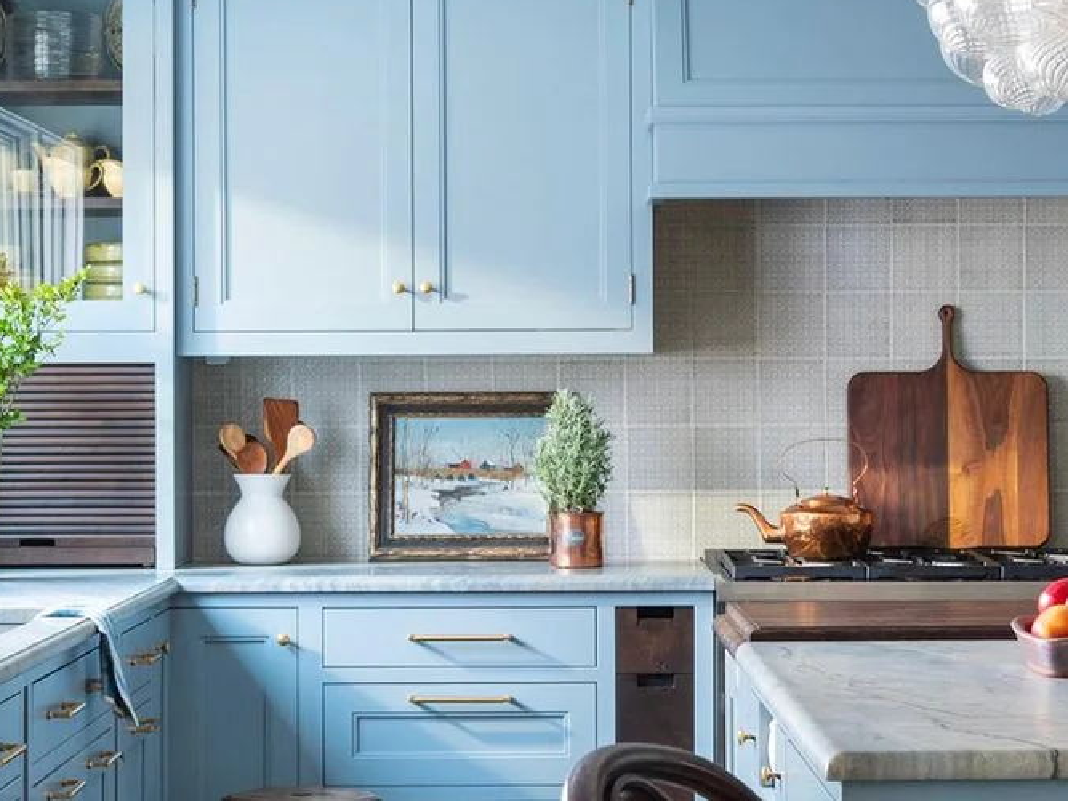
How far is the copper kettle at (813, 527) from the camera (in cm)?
440.6
